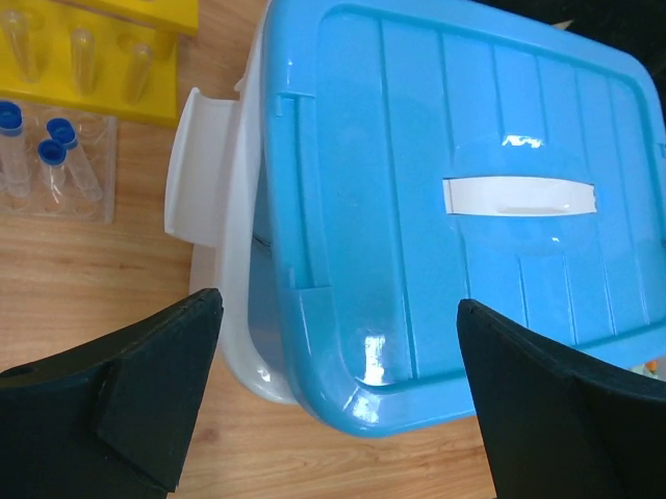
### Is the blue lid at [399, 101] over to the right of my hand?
Yes.

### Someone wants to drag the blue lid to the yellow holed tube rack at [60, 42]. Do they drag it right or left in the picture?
Left.

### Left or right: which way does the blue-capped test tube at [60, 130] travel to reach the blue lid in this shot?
Right.

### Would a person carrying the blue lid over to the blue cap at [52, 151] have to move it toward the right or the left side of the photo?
Left.

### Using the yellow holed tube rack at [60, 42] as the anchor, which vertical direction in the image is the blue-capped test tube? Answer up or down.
Down.

